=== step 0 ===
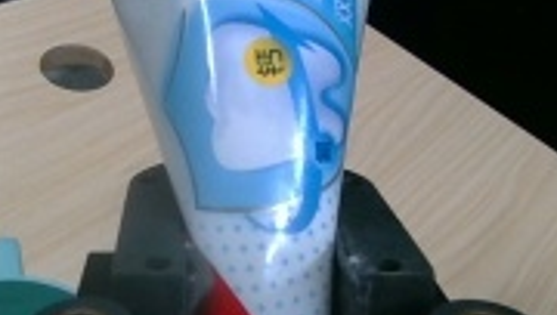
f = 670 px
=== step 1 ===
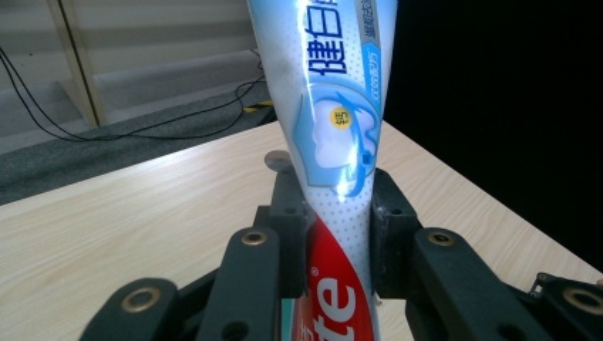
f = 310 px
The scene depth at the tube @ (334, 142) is 7.6 cm.
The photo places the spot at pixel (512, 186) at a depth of 77.1 cm.
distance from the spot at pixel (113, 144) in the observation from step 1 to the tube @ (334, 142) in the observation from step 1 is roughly 154.7 cm
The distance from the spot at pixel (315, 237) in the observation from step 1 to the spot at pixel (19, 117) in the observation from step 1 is 169.8 cm.
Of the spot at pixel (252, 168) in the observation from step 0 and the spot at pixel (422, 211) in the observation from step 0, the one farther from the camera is the spot at pixel (422, 211) in the observation from step 0.
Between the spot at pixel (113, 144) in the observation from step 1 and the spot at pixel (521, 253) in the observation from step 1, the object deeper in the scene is the spot at pixel (113, 144) in the observation from step 1.
